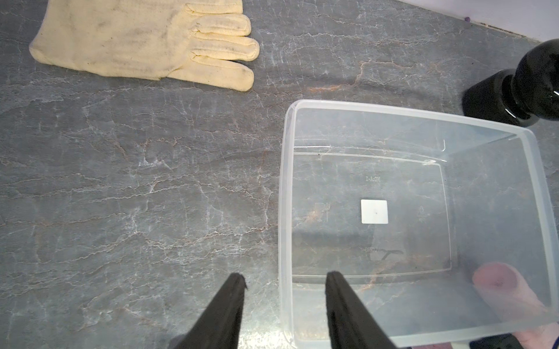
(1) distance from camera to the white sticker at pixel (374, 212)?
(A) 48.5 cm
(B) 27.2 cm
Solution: B
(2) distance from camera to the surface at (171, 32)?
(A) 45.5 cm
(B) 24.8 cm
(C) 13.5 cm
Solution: B
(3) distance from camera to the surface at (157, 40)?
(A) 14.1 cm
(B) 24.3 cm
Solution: B
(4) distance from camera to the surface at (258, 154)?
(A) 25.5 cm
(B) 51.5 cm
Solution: A
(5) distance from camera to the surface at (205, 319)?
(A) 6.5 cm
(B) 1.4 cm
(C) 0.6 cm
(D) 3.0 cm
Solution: A
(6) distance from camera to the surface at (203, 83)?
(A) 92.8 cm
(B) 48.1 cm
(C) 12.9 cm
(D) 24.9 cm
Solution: D
